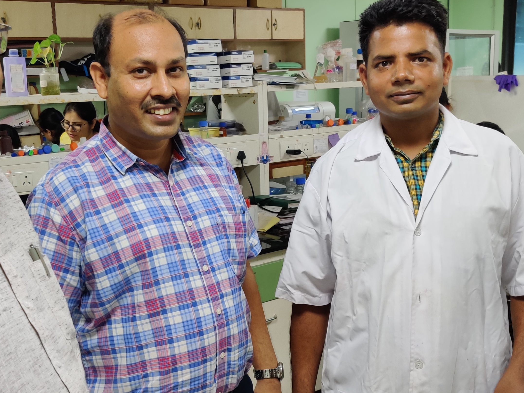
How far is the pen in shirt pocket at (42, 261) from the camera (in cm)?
100.1
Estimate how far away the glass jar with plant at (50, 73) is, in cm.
278.7
